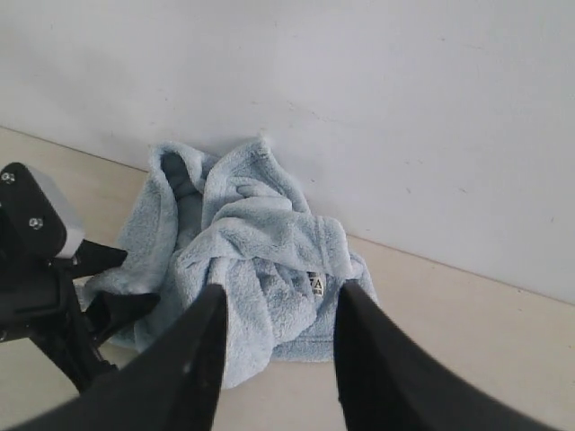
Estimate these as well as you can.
Say the depth of the small label near (314, 284). I need it in inches. Return JSON. Answer: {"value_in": 16.6}
Which object lies further away from the lens, pixel (556, 291) or pixel (482, 122)? Return JSON. Answer: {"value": "pixel (556, 291)"}
Estimate how far from the lens the towel near (243, 233) is. I need it in inches. Return JSON. Answer: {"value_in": 14.4}
Which is at a greater distance from the camera, pixel (159, 210) or pixel (458, 38)? Return JSON. Answer: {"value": "pixel (159, 210)"}
Depth estimate for pixel (202, 329), please. I need it in inches. Return JSON. Answer: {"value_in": 3.5}
camera to pixel (42, 93) distance pls
I need it in inches. Return JSON. Answer: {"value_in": 21.3}
please estimate depth for pixel (208, 255)
I need it in inches. Return JSON. Answer: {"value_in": 14.3}
Report the point-to-point distance between the small label near (314, 284) and the towel near (243, 233). I need it in inches. Return JSON. Answer: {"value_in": 3.8}
